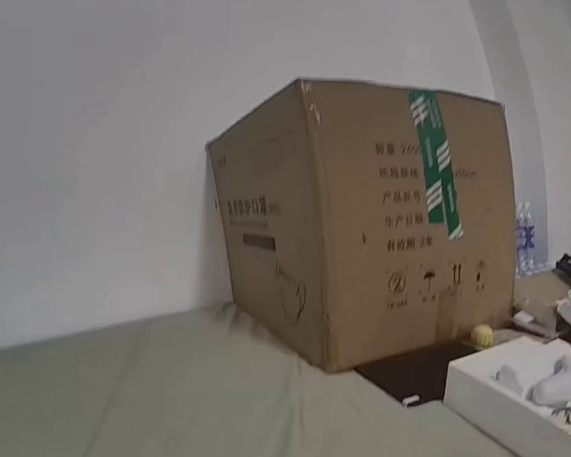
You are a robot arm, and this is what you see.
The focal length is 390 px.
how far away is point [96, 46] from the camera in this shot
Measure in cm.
The depth is 103.3 cm.

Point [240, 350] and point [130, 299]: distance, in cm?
That's roughly 46.8 cm.

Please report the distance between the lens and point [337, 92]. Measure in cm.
Its depth is about 65.5 cm.

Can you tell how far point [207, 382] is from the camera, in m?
About 0.634 m.

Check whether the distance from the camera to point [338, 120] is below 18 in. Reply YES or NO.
NO

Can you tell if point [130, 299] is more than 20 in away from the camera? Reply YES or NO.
YES

